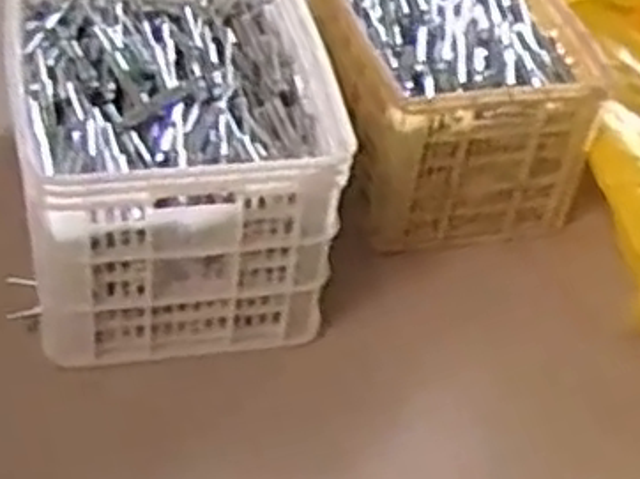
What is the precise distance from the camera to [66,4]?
1.58 metres

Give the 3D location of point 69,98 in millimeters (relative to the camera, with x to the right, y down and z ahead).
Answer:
(-317, -179, 1355)

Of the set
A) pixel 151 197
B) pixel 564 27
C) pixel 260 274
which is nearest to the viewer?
pixel 151 197

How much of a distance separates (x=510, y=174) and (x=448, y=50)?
202mm

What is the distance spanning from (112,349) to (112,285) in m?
0.12

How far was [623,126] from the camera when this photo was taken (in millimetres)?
1514

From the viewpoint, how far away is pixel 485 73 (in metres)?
1.56

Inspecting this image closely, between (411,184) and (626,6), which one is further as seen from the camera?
(626,6)

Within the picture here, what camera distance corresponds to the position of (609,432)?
141.9 centimetres

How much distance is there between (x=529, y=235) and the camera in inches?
64.06

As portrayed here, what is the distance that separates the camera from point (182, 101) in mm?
1380

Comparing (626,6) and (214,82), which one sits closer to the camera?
(214,82)

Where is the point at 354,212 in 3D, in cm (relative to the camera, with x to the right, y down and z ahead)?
(5.0, -3.8, 156.4)

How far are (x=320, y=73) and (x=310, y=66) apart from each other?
24 mm

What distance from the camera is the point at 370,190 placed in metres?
1.54

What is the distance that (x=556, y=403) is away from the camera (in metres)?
1.48

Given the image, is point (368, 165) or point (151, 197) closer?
point (151, 197)

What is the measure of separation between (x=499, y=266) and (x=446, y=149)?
0.787 feet

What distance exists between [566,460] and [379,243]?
40.9 cm

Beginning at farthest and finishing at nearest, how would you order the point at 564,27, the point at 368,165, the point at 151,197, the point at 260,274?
the point at 564,27 > the point at 368,165 > the point at 260,274 > the point at 151,197

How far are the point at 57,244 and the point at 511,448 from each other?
691 millimetres

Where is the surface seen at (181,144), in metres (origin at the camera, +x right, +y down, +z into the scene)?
(-0.170, -0.117, 1.314)

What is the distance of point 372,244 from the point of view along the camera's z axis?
160.0 centimetres
